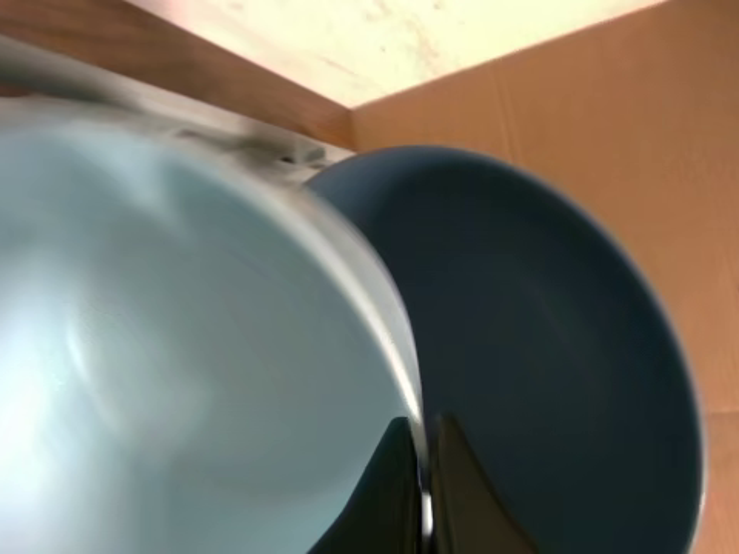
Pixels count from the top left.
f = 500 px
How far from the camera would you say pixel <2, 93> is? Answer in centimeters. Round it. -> 16
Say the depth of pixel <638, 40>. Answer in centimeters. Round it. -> 46
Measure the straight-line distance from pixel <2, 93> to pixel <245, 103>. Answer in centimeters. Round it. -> 27
